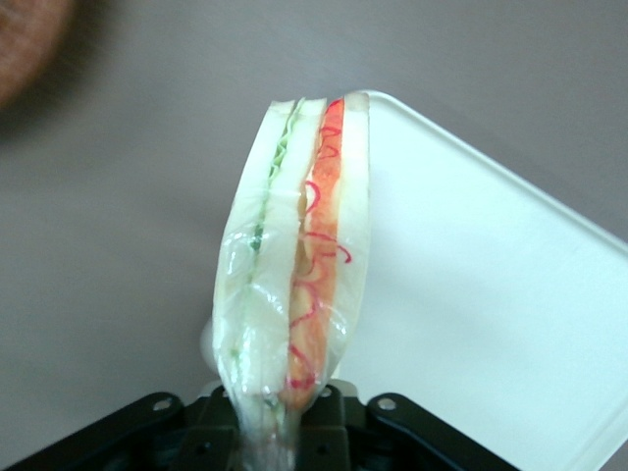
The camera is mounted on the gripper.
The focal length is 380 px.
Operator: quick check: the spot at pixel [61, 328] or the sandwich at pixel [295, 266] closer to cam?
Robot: the sandwich at pixel [295, 266]
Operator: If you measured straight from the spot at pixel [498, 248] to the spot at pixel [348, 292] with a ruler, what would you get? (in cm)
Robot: 24.3 centimeters
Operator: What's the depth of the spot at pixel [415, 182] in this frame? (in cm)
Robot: 29.8 centimeters
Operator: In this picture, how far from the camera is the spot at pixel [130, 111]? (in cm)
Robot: 28.6 centimeters
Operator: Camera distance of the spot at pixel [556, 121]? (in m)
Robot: 0.290 meters
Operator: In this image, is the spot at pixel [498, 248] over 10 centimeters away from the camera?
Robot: yes
